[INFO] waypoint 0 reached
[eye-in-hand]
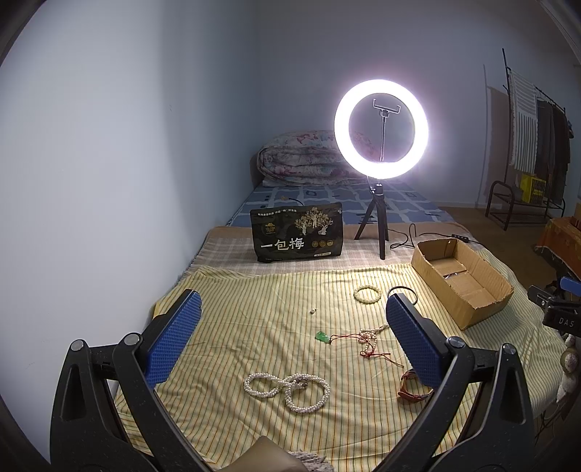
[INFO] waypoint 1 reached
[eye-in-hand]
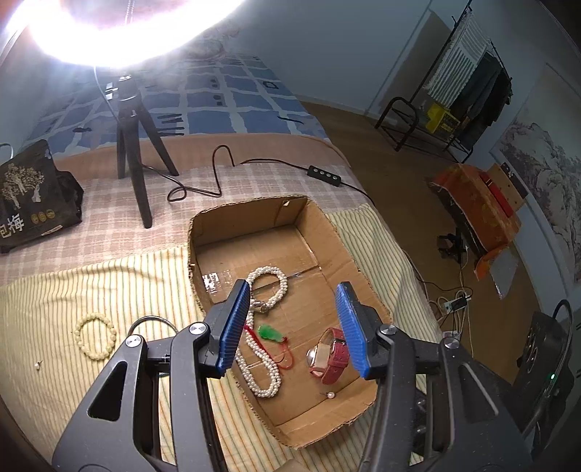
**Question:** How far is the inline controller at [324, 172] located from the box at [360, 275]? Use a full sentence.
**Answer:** The distance separating the inline controller at [324, 172] and the box at [360, 275] is roughly 247 millimetres.

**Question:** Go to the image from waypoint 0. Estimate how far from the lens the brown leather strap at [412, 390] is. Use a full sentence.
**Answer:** The range from the camera to the brown leather strap at [412, 390] is 237 millimetres.

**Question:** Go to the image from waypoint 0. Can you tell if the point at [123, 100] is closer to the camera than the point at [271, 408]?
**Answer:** no

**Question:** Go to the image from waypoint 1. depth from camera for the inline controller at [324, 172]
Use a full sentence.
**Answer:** The z-distance from the camera to the inline controller at [324, 172] is 435 millimetres.

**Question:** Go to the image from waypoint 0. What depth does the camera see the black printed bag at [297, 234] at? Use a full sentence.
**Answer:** The depth of the black printed bag at [297, 234] is 576 millimetres.

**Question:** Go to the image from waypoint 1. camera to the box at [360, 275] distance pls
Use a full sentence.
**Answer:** The box at [360, 275] appears at a camera distance of 256 millimetres.

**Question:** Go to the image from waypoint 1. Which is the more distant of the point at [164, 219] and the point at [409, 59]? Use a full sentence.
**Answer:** Comparing the point at [164, 219] with the point at [409, 59], the object at greater depth is the point at [409, 59].

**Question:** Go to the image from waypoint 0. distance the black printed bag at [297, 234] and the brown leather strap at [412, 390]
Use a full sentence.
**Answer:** In the real scene, the black printed bag at [297, 234] and the brown leather strap at [412, 390] are separated by 445 millimetres, point to point.

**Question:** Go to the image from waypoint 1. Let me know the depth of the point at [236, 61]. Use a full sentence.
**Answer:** The point at [236, 61] lies at roughly 894 millimetres from the camera.

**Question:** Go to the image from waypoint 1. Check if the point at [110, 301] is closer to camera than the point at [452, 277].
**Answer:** yes

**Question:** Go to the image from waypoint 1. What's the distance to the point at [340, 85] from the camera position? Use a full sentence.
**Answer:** From the lens, the point at [340, 85] is about 1514 millimetres away.

